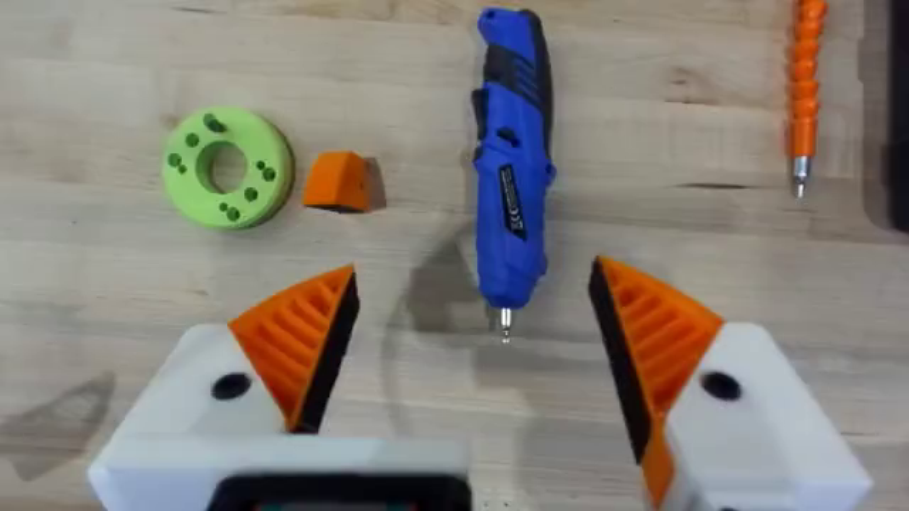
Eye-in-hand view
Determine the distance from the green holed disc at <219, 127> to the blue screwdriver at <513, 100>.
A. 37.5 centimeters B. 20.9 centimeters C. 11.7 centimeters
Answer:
B. 20.9 centimeters
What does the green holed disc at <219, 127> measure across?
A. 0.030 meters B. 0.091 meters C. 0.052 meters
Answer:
B. 0.091 meters
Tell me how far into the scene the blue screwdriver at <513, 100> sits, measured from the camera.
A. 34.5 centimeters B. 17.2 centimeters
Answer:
A. 34.5 centimeters
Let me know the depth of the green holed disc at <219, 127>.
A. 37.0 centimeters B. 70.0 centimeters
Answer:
A. 37.0 centimeters
